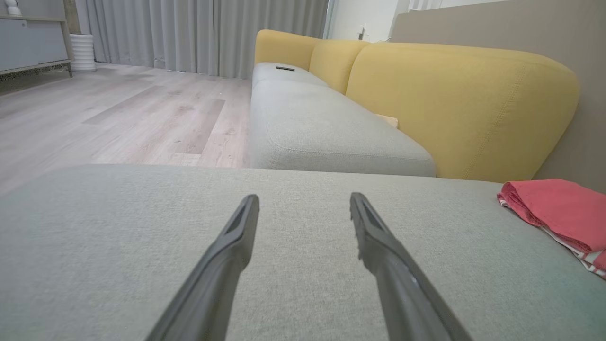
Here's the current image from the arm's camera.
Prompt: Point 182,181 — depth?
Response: About 0.34 m.

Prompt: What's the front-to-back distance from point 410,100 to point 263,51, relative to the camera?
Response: About 1.61 m.

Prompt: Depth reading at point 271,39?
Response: About 2.48 m.

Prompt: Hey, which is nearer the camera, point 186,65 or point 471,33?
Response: Point 471,33.

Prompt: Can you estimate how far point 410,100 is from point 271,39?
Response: About 2.11 m.

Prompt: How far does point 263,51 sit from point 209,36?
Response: About 1.13 m.

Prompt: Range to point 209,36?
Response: About 3.09 m.

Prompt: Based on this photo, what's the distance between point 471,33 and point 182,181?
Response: About 1.35 m.

